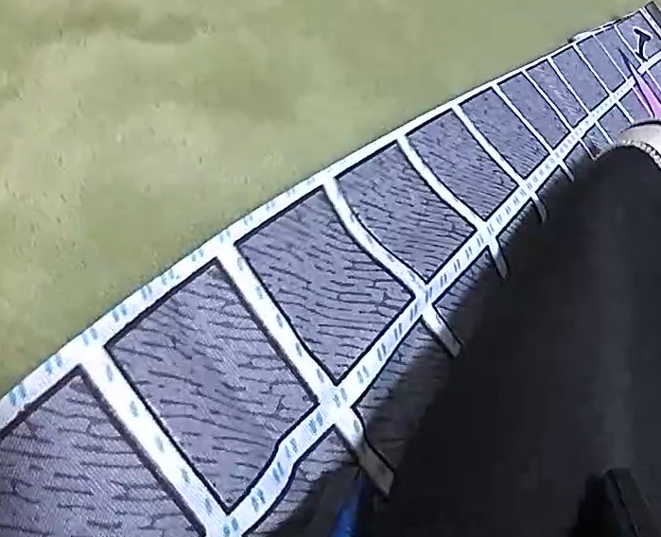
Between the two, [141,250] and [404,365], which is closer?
[141,250]

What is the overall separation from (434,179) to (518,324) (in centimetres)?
5.4

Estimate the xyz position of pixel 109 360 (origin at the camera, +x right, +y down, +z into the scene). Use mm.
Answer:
(-38, 14, 94)

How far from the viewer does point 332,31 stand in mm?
176

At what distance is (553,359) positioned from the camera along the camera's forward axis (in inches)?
4.87

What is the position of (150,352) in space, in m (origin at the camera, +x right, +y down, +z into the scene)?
(-0.032, 0.014, 0.099)

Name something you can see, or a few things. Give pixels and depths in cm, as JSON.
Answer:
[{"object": "green blanket", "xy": [69, 9], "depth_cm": 12.1}, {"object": "pants", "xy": [589, 322], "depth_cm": 13.4}]

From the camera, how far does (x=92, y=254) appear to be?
0.331ft

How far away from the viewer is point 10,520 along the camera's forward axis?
2.88 inches

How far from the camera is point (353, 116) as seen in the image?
0.160m

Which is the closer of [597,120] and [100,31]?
[100,31]

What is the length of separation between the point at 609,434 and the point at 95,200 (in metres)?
0.119

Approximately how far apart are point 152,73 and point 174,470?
0.286 feet

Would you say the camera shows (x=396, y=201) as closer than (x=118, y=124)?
No

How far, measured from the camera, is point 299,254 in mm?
126

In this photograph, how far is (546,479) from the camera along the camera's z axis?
106 mm

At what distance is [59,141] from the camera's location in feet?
0.351

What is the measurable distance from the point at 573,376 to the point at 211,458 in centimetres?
8.0
